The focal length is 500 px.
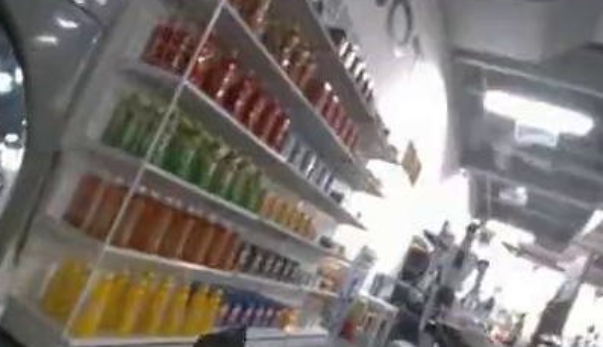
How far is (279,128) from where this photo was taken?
2.456 m

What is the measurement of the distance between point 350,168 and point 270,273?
1.010m

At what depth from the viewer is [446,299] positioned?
469.4 cm

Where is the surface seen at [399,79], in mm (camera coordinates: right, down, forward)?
(939, -888, 4861)

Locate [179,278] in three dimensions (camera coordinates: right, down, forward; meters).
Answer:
(-0.532, 0.458, 2.183)

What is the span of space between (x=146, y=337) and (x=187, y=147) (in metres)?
0.765

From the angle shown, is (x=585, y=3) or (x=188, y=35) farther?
(x=585, y=3)

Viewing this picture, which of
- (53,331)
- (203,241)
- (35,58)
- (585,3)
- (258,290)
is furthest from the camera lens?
(585,3)

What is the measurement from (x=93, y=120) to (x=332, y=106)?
1.425 metres

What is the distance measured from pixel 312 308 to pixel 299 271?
0.765 m

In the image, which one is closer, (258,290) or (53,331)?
(53,331)

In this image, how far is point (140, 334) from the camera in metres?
1.929

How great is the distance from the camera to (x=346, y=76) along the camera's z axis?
9.599 feet

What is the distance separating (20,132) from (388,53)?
395.7 centimetres

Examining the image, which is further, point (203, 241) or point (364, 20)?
point (364, 20)

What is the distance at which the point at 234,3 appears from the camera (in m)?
1.823

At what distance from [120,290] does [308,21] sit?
143.3 centimetres

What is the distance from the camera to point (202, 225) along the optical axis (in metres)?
2.184

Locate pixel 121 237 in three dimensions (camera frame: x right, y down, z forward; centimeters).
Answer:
(-63.2, 22.7, 178.0)

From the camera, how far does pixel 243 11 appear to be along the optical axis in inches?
75.66

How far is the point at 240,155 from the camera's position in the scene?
235.7 centimetres

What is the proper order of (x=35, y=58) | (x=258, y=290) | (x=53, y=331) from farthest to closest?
(x=258, y=290) → (x=53, y=331) → (x=35, y=58)

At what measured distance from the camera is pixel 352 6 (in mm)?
3527
